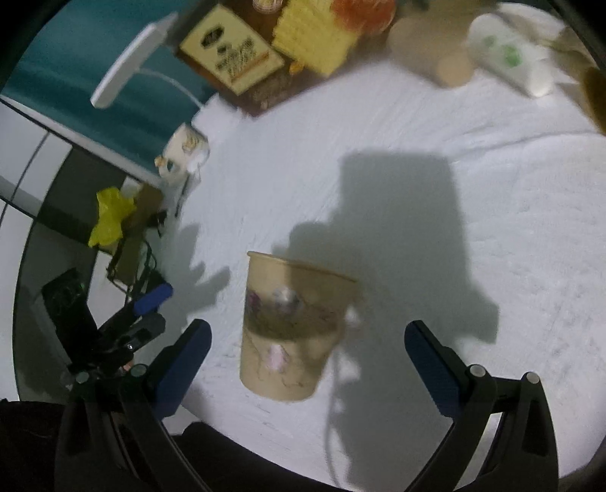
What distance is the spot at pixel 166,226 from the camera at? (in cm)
45.0 cm
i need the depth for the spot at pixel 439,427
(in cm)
9.4 cm
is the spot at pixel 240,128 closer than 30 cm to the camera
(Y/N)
N
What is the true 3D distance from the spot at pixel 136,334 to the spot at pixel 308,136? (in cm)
28.2 cm
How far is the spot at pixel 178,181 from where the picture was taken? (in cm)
49.2 cm
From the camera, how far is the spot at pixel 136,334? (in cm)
14.6 cm
